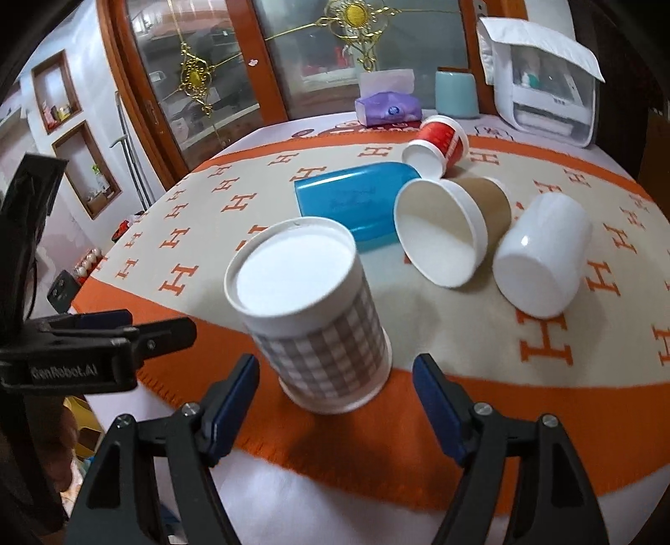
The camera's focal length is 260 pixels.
### Would a 2 cm slot accommodate the grey-checked paper cup at (x=318, y=323) widthwise?
A: Yes
B: No
B

### I want to know how far the red cup at (x=440, y=142) is from the white cup at (x=544, y=255).
A: 18.8 cm
B: 31.7 cm
A

### Tell me: the red cup at (x=440, y=142) or the purple tissue pack, which is nearer the camera?
A: the purple tissue pack
B: the red cup
B

### Estimate the true distance between the grey-checked paper cup at (x=318, y=323) and the teal canister at (x=456, y=94).
A: 63.0 cm
B: 36.1 cm
A

### Compute the depth of the brown paper cup at (x=452, y=226) in camera coordinates.
A: 40.0 cm
B: 14.0 cm
C: 23.7 cm
D: 8.3 cm
B

